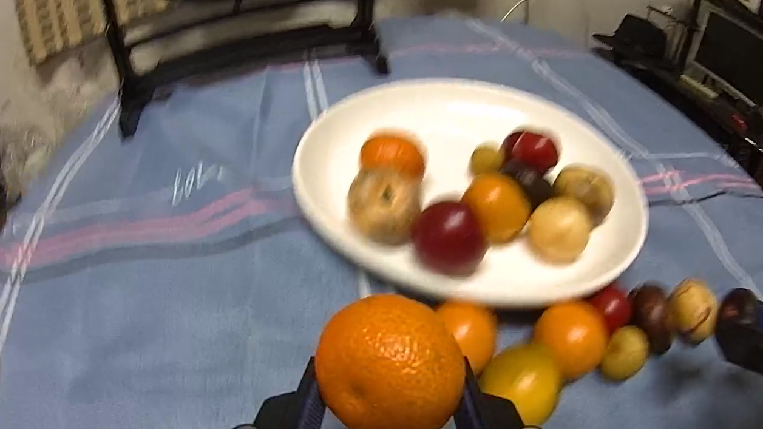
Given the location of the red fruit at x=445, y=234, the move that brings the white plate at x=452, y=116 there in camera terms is 3.1 cm left, 12.3 cm down and 13.4 cm back.
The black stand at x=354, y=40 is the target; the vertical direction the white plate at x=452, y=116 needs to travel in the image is up.
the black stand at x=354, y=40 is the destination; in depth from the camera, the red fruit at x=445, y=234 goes farther
